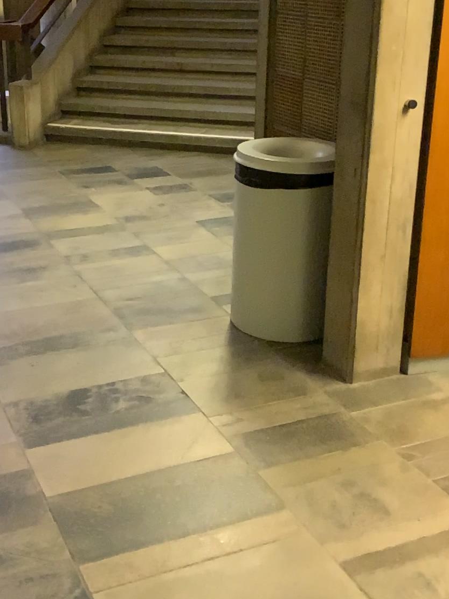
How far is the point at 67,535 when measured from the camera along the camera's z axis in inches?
89.3

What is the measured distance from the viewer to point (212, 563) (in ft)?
7.22

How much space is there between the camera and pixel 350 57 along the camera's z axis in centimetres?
272

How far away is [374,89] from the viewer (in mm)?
2722

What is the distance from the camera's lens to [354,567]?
2.22 metres

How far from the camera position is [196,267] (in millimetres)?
4139

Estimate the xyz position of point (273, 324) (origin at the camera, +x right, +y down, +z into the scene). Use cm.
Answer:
(19, 10, 338)

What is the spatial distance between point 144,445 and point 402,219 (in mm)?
1156

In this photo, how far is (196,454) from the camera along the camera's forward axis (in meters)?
2.66

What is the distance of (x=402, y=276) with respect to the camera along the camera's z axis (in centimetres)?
306

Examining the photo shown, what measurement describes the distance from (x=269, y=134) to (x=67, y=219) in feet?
4.25

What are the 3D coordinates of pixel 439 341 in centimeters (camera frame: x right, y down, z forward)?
(78, 15, 320)

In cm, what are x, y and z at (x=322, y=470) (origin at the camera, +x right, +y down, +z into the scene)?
(28, 50, 260)

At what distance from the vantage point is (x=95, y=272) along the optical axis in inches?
158
